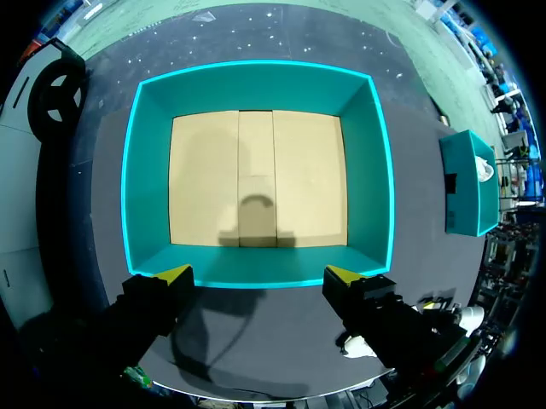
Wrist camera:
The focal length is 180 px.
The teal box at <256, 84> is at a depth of 9.6 inches.
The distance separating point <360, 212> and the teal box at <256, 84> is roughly 10.9 inches.
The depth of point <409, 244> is 13.6 inches.
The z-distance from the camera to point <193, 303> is 13.0 inches.
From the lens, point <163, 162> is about 11.8 inches away.
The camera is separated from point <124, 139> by 12.5 inches.
